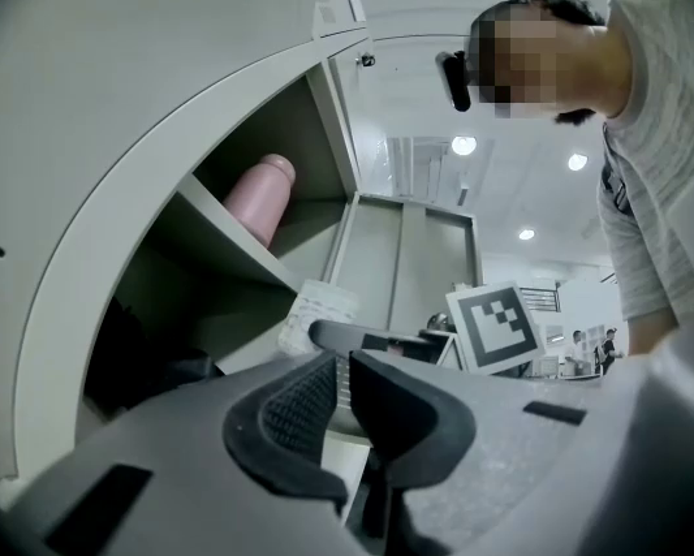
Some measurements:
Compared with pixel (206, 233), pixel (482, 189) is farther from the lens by 3.652 meters.
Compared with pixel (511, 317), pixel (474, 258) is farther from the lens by 0.209 meters.
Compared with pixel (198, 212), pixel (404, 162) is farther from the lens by 3.711 meters.
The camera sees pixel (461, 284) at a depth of 0.318 meters.
